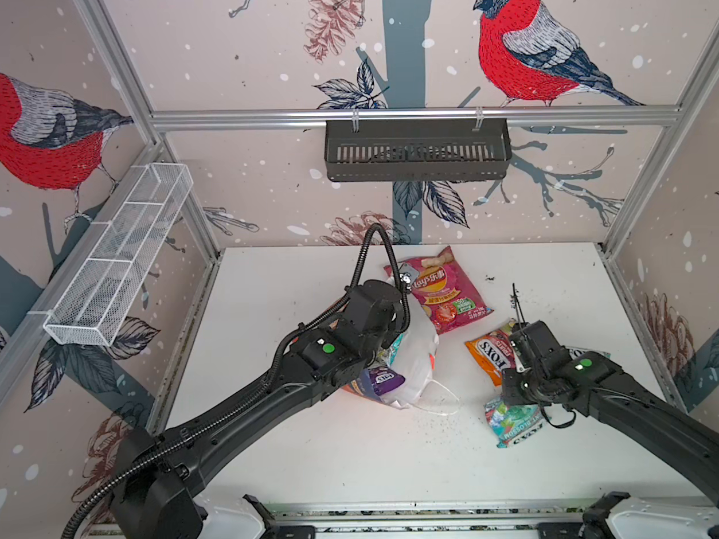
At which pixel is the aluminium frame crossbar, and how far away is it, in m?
(157, 121), 0.942 m
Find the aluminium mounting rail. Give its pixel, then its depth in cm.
(433, 533), 77.9 cm
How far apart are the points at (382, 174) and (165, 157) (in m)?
0.525
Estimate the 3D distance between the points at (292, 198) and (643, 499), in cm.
100.4
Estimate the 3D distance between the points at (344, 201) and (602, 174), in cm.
68.8
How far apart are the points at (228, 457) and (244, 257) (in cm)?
86.9
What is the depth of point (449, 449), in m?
0.870
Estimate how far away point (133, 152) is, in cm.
94.1
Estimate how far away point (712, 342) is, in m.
0.870
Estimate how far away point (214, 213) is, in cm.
117.6
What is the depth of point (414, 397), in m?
0.832
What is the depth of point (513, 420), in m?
0.842
